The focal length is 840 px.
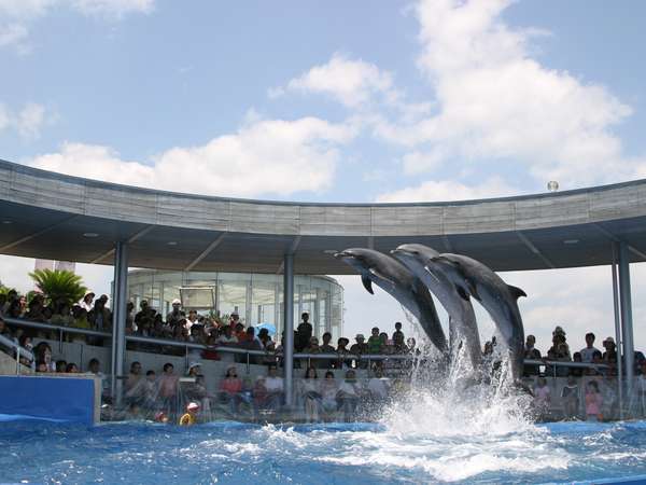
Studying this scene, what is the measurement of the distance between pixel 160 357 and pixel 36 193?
4.75 m

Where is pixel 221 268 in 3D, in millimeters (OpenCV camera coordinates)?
(-2597, 673, 21422)

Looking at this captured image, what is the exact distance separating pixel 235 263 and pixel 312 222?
4.43 metres

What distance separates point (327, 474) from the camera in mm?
8148

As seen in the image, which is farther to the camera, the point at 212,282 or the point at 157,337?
the point at 212,282

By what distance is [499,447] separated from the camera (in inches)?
411

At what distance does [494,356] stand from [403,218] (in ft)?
12.9

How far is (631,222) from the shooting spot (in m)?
15.6

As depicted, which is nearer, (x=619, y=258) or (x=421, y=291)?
(x=421, y=291)

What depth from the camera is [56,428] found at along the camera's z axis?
12.5 m

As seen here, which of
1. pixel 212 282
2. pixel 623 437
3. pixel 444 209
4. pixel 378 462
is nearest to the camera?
pixel 378 462

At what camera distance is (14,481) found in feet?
24.0

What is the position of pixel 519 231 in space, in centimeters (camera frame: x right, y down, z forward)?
(380, -22, 1623)

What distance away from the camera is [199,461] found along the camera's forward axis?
9031mm

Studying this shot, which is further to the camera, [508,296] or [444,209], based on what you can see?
[444,209]

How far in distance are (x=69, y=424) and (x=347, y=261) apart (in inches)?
198

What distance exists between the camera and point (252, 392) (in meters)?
15.1

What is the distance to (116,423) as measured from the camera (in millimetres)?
13805

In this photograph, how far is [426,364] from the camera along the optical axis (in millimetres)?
14688

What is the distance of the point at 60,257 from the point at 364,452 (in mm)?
12316

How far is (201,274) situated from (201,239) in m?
10.0

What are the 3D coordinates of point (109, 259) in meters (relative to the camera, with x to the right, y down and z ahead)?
(-5.17, 0.40, 20.30)

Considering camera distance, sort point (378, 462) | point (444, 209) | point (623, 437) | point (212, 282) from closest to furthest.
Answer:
point (378, 462) → point (623, 437) → point (444, 209) → point (212, 282)
